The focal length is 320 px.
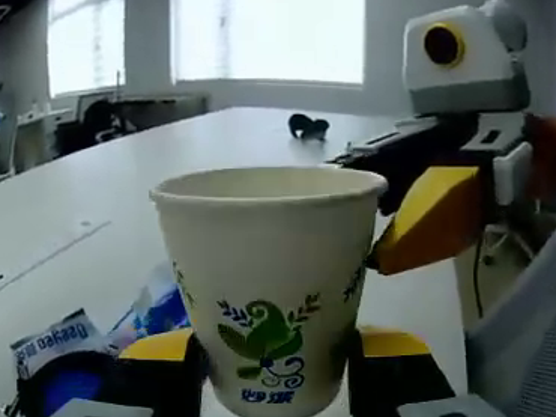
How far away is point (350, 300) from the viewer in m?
0.087

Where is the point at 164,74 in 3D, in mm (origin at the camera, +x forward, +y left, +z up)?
(2656, 1058, 1250)

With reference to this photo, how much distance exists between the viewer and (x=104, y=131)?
2320 mm

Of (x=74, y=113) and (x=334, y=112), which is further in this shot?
(x=74, y=113)

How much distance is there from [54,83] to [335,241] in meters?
4.720

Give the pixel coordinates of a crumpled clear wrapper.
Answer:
(151,300)

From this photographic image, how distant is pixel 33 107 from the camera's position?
2670 millimetres

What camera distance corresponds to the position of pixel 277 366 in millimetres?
84

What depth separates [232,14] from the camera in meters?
2.262

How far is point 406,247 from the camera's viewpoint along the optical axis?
0.308 ft

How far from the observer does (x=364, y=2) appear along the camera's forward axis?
188.0 cm

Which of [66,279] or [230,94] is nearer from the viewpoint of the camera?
[66,279]

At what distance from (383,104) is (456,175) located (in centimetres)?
227.2

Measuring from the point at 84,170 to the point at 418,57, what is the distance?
897 mm

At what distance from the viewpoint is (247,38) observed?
7.589 ft

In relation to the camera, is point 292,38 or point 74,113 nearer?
point 292,38

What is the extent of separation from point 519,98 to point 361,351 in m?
0.152

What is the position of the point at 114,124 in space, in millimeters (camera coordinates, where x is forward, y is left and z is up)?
(2453, 1426, 730)
